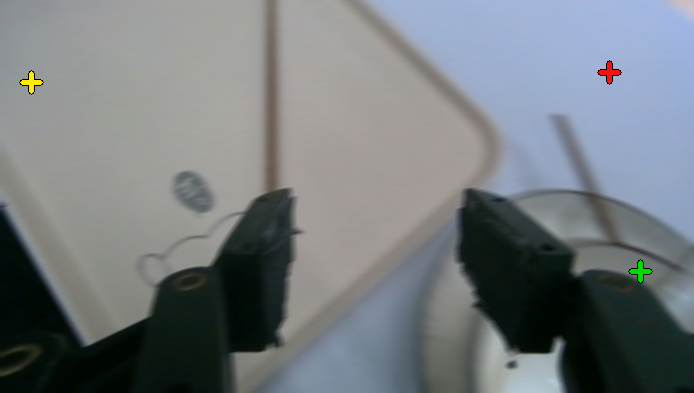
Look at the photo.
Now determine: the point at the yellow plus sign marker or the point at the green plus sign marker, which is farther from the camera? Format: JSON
{"result": "point at the yellow plus sign marker"}

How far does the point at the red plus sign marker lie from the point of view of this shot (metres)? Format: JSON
{"result_m": 0.278}

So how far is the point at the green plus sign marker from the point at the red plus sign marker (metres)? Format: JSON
{"result_m": 0.198}

